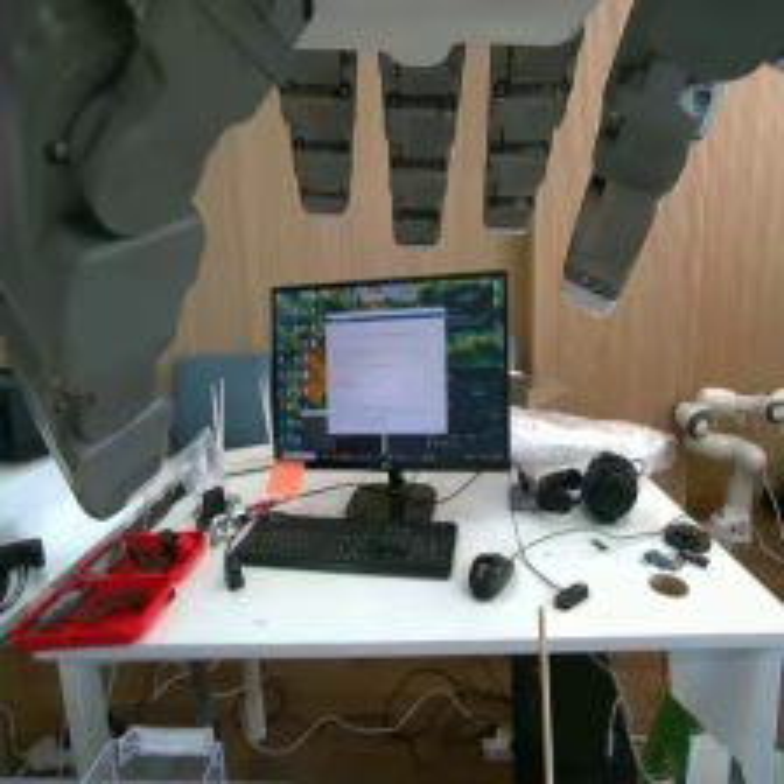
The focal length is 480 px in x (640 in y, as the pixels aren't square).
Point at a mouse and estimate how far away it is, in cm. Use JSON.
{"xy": [491, 572], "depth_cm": 80.9}
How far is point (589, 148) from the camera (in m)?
2.368
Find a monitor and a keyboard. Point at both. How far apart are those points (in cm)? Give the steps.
Monitor: pixel (397, 376), depth ≈ 106.2 cm
Keyboard: pixel (274, 540), depth ≈ 97.8 cm
Offset in the image plane ≈ 35.7 cm
Depth offset = 106.2 - 97.8 = 8.4 cm
Total distance = √(offset in the image plane² + depth offset²) = √(35.7² + 8.4²) = 36.7 cm
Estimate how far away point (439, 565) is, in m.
0.868
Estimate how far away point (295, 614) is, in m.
0.795
